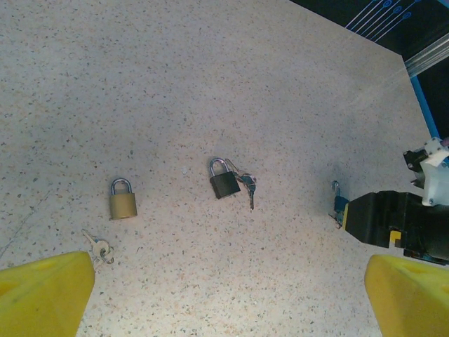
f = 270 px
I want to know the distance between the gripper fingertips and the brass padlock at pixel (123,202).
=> The fingertips are 21.0 centimetres from the brass padlock at pixel (123,202).
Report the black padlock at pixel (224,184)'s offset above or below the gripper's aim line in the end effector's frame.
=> In the gripper's frame, the vertical correction needed to align with the black padlock at pixel (224,184) is 9.8 centimetres down.
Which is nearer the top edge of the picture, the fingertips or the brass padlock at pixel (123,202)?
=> The brass padlock at pixel (123,202) is nearer the top of the picture than the fingertips.
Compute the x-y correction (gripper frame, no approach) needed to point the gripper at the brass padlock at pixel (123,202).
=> To center the brass padlock at pixel (123,202) on the tool axis, the gripper moves 10.7 centimetres to the left and 8.3 centimetres down.
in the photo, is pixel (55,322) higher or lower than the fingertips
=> Pixel (55,322) is lower in the photo.
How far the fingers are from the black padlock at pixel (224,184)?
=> About 24.4 centimetres from the black padlock at pixel (224,184).
